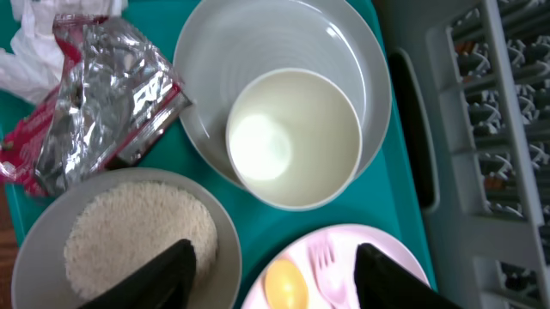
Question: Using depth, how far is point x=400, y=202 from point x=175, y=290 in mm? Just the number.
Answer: 240

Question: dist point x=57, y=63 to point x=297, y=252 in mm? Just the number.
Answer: 207

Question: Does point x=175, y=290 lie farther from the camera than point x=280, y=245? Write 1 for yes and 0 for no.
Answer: 0

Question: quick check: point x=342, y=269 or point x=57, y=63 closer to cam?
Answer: point x=57, y=63

